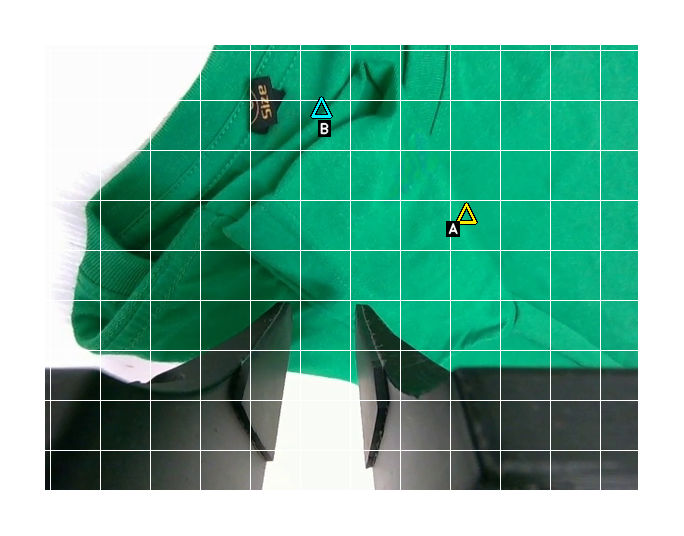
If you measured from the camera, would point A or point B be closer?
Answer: point B
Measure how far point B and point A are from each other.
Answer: 9.6 cm
